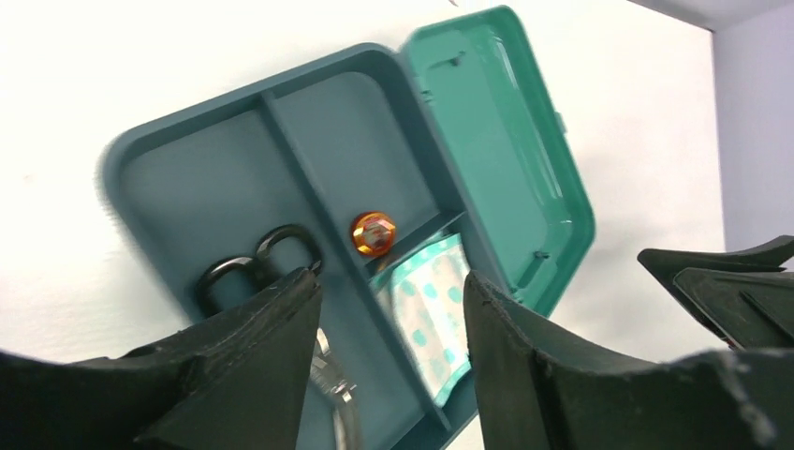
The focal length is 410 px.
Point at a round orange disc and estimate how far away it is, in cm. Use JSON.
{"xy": [373, 230], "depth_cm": 22.9}
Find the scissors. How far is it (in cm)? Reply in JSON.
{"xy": [257, 267], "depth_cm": 20.1}
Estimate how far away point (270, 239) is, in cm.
20.3
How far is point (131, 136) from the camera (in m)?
0.161
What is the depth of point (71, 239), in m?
0.245
